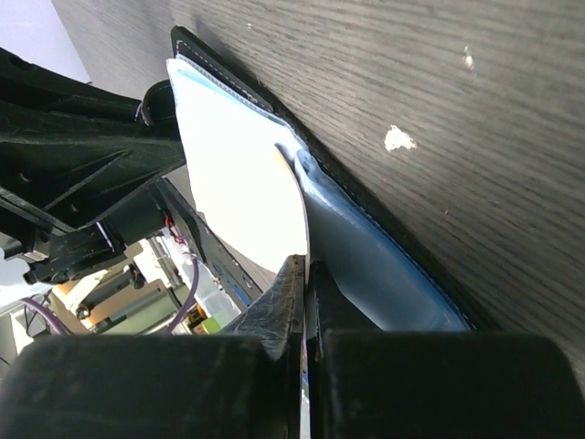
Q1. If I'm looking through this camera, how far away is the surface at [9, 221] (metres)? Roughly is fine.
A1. 0.19 metres.

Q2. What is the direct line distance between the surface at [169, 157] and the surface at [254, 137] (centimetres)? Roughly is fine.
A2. 8 centimetres.

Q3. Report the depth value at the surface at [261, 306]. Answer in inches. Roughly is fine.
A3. 4 inches.

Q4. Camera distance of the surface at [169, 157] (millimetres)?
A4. 207 millimetres.

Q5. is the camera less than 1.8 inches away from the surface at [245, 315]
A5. No.

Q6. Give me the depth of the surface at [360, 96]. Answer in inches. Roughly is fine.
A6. 4 inches.

